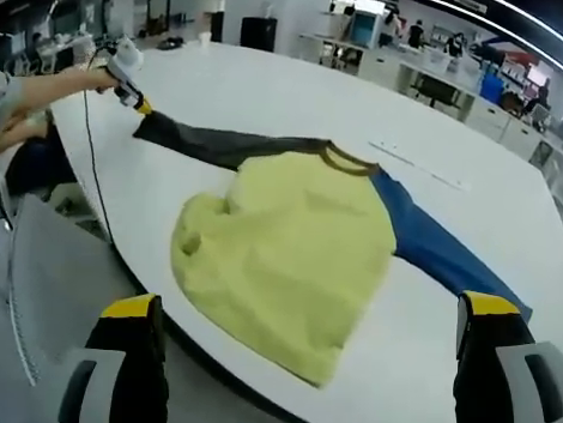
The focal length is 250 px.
what is distance of the garment at 290,246 to the camera
1) 0.72 metres
2) 0.09 metres
3) 0.36 metres
4) 0.18 metres
3
Tell me the distance between the garment at 290,246 and the point at 417,34.
1) 33.31 metres
2) 6.99 metres
3) 15.26 metres
4) 3.20 metres
2
Measured from the camera, is the point at 291,122 farther than the point at 417,34?
1) Yes
2) No
2
What's the range from the camera to the point at 110,213?
1) 0.21 metres
2) 0.36 metres
3) 0.61 metres
2
